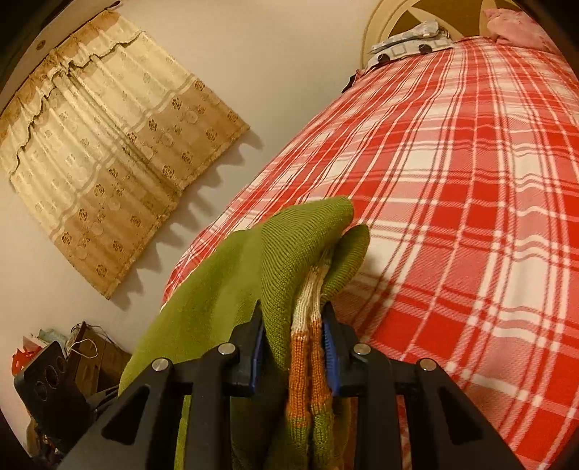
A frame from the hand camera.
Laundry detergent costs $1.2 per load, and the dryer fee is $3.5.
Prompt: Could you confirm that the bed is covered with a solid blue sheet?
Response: No, the covering is red and white plaid.

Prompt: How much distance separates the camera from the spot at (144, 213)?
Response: 42.2 inches

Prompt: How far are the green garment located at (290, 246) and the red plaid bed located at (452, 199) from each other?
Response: 7.4 inches

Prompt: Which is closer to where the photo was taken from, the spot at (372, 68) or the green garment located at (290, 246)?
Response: the green garment located at (290, 246)

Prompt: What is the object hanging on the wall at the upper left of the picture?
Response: A patterned curtain.

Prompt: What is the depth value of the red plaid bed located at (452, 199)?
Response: 7.1 inches

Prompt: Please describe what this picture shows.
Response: A black two-fingered gripper is positioned at a piece of clothing in a bedroom, with a bed and a curtained window in the background.

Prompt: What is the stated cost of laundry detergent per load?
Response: The laundry detergent costs $1.2 per load.

